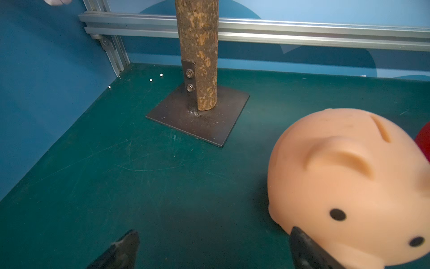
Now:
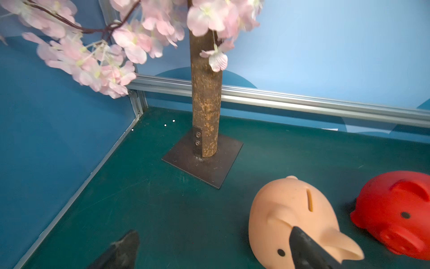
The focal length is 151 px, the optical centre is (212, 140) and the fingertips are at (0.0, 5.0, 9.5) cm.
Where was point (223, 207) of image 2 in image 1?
[228, 168]
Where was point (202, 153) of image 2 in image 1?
[197, 105]
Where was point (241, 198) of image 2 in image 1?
[252, 157]
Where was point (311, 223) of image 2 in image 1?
[395, 158]
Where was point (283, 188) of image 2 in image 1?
[328, 118]
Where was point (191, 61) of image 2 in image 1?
out of view
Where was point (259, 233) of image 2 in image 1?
[290, 189]
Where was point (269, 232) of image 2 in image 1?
[311, 183]
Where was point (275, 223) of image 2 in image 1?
[324, 166]
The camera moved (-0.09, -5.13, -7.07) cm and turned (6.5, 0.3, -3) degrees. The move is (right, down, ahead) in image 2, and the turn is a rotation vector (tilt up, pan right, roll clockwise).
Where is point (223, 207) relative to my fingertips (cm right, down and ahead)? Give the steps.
Same point in image 1: (228, 168)
Lens distortion: small, but non-square pixels can throw off triangulation
Estimated depth ~ 25.7 cm
Right of the camera ~ 1.8 cm
Down from the camera ~ 10.7 cm
From the fingertips = (right, down, depth) - fingertips = (1.8, 10.7, 25.7) - (0.0, 5.0, 9.5) = (1.8, 5.7, 16.2) cm
Between the fingers? no
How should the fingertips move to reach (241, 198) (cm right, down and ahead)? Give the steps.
Same point in image 1: (252, 157)
Lens distortion: small, but non-square pixels can throw off triangulation
Estimated depth ~ 26.9 cm
Right of the camera ~ 5.1 cm
Down from the camera ~ 9.7 cm
From the fingertips = (right, down, depth) - fingertips = (5.1, 9.7, 26.9) - (0.0, 5.0, 9.5) = (5.1, 4.7, 17.4) cm
Between the fingers? no
